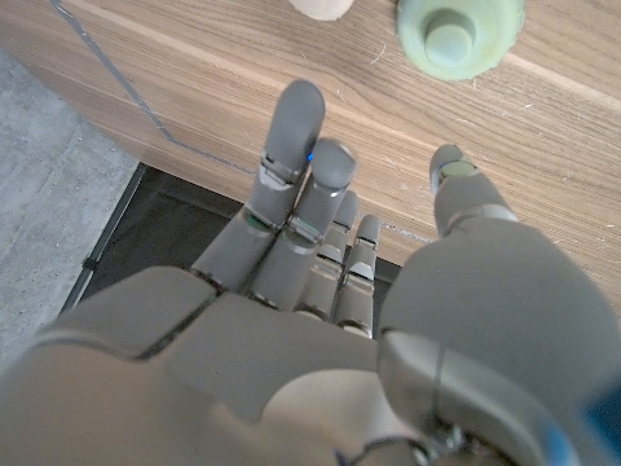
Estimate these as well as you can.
Prompt: Guess how far the spot at <189, 163> is from the lens.
1. 90.5 cm
2. 63.4 cm
Response: 2.

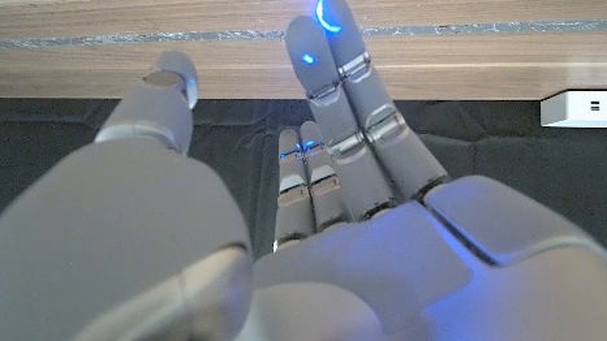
Prompt: Guess how far the spot at <16, 25> is from the lens.
1. 3.4 cm
2. 7.3 cm
3. 15.8 cm
4. 34.1 cm
Response: 4.

